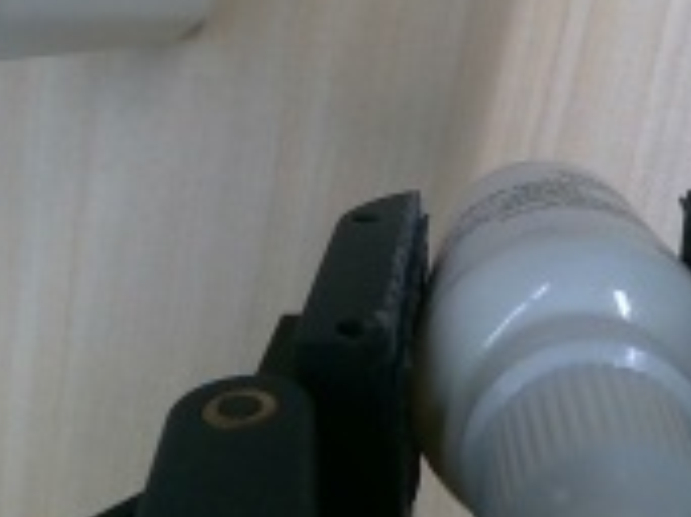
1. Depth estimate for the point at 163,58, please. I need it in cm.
That's 21.6 cm.
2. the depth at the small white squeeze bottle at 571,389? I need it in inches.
Looks like 2.8 in.
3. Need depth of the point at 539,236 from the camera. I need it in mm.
It's roughly 86 mm from the lens.
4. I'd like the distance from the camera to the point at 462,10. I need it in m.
0.201 m from the camera.
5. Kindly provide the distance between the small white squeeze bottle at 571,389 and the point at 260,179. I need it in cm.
I'd say 15.6 cm.
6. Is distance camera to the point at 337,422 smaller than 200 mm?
Yes
